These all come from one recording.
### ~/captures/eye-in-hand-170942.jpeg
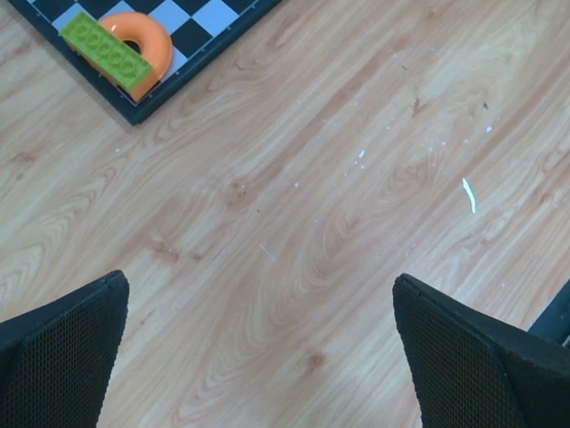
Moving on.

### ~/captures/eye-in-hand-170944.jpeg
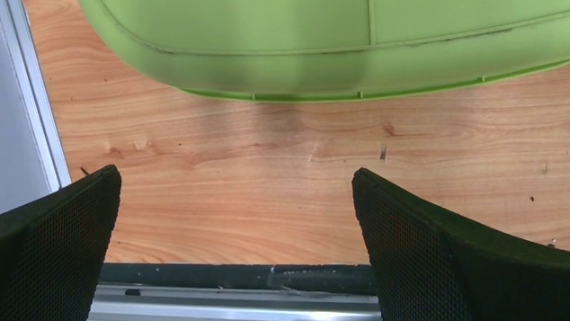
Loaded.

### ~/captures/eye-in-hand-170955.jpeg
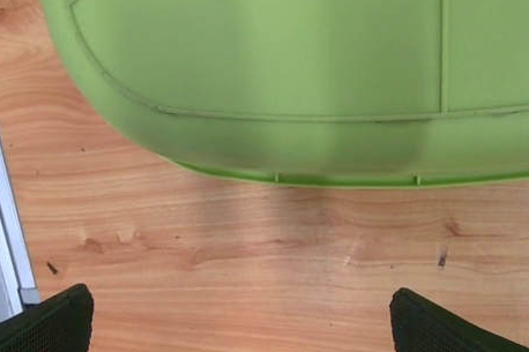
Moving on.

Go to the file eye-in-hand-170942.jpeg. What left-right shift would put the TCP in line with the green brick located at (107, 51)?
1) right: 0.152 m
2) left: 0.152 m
2
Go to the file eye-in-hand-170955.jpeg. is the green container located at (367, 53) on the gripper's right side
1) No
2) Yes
2
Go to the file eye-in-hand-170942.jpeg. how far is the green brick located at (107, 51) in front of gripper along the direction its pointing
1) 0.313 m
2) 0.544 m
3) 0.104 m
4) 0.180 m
1
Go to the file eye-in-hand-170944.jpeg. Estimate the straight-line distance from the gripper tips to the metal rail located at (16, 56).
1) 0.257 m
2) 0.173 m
1
